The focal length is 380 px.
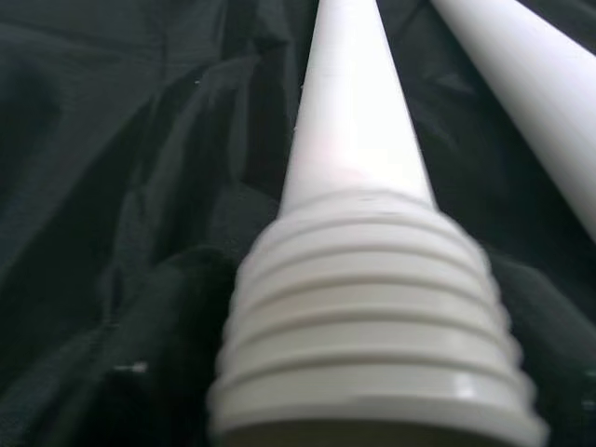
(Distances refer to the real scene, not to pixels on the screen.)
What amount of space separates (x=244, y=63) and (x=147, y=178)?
0.258 feet

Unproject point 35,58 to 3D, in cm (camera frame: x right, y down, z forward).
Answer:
(-10.5, -6.3, 14.7)

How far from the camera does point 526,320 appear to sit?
0.217 feet

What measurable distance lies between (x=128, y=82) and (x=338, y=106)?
3.64 inches

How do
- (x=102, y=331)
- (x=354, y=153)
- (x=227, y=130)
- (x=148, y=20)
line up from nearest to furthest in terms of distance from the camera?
(x=102, y=331)
(x=354, y=153)
(x=227, y=130)
(x=148, y=20)

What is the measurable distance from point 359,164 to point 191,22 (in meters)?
0.146

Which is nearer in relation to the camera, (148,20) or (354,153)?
(354,153)

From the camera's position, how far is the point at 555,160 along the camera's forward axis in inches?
4.35

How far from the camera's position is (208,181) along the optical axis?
11.5 centimetres

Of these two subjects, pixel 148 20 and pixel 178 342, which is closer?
pixel 178 342

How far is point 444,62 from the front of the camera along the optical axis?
0.175m

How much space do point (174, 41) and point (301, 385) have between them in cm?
16.8

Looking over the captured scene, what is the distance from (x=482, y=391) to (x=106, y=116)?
0.136 meters

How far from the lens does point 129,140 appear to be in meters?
0.123

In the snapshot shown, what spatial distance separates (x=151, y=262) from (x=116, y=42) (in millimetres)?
120

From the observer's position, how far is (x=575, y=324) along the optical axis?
0.061 metres

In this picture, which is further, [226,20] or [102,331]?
[226,20]

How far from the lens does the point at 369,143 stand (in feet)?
0.298

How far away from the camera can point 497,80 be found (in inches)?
5.48

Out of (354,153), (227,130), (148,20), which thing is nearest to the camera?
(354,153)

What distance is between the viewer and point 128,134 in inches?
4.89

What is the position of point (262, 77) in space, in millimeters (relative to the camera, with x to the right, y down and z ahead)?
(-16, -59, 157)

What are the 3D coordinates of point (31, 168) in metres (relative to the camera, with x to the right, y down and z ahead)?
(-0.080, -0.015, 0.111)
